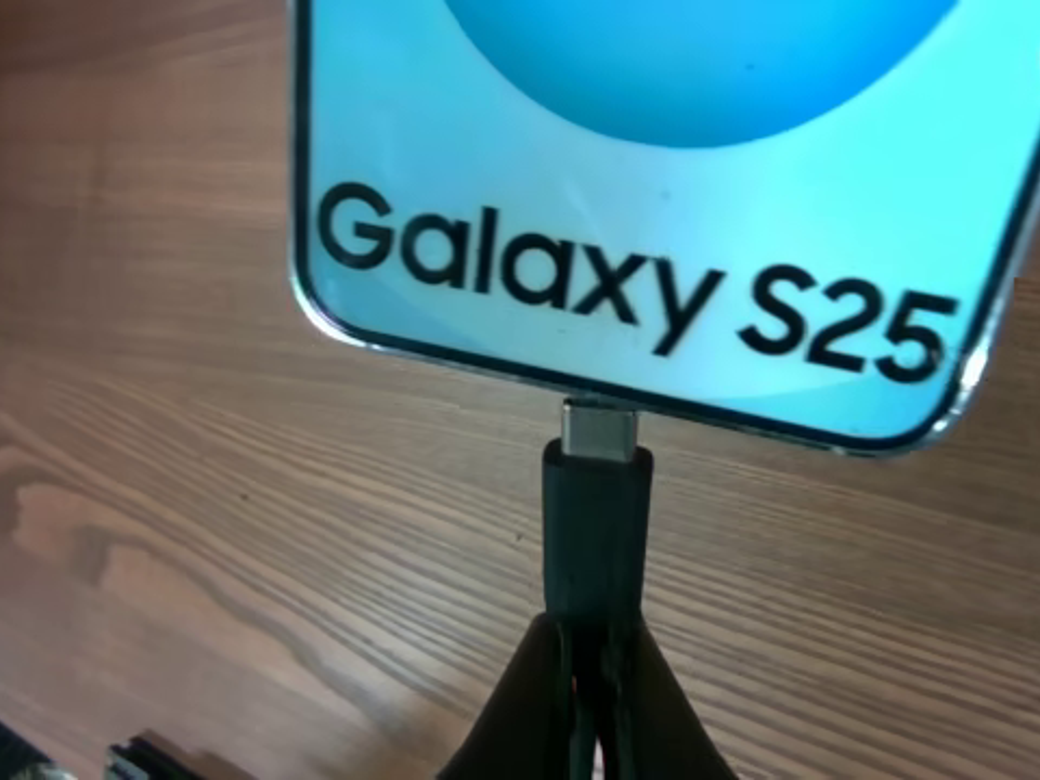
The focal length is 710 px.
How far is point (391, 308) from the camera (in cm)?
7.1
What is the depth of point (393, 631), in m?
0.377
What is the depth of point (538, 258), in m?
0.066
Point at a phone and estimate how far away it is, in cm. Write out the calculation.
Location: (664, 204)
Edges: (293, 226), (1032, 226)
Apparent size = 1032 - 293 = 739 px
Real size ~ 6.7 cm
Distance from the camera = focal length * real size / apparent size = 710 * 6.7 / 739 = 6.4 cm
